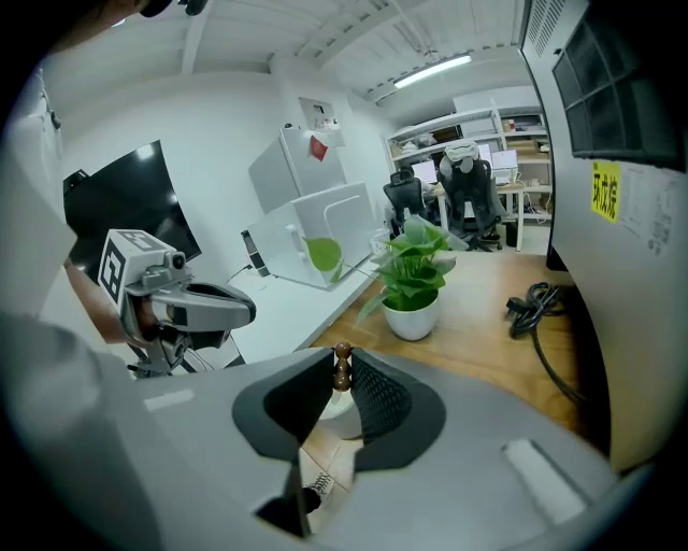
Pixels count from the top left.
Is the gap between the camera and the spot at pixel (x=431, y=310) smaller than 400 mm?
yes
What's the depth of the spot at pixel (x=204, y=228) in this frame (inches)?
Estimated at 37.3 in.
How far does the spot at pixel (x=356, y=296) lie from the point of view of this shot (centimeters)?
About 42.8 cm.
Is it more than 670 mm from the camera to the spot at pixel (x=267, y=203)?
yes
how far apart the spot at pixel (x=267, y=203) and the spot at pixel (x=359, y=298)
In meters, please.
Roughly 1.181 m.
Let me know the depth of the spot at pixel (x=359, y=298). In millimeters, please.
Maybe 426 mm.
